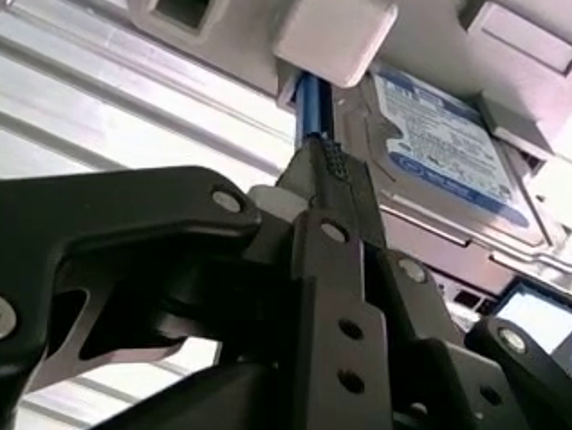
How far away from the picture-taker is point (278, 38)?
0.665ft

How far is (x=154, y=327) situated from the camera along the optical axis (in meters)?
0.107

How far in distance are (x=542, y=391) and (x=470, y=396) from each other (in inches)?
0.90

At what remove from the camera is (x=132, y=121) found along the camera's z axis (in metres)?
0.374

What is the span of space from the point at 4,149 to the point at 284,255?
0.310m

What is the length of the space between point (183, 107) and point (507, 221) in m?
0.186

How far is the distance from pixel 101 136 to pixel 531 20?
0.220 m

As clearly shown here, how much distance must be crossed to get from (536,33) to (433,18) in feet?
0.154

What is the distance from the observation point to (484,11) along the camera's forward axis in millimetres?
321

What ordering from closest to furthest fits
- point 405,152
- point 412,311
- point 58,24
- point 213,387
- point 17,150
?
point 213,387, point 412,311, point 405,152, point 58,24, point 17,150

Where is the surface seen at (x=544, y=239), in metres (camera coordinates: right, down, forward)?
(0.090, 0.009, 0.251)

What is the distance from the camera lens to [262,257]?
0.113 metres

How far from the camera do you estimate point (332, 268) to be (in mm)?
109

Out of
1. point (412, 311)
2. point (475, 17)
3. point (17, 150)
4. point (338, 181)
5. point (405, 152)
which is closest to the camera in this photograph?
point (412, 311)

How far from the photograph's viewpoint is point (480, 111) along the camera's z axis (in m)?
0.342

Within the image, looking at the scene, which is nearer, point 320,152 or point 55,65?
point 320,152

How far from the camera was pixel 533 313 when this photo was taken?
0.230m

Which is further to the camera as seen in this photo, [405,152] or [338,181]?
[405,152]

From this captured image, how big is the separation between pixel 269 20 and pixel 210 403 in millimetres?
282

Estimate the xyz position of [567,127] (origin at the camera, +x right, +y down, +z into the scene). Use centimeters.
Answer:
(14.4, -4.5, 36.8)

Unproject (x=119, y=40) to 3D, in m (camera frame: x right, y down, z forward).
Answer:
(-0.082, -0.086, 0.352)

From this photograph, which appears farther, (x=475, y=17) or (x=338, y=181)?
(x=475, y=17)

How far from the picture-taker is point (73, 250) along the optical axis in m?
0.089
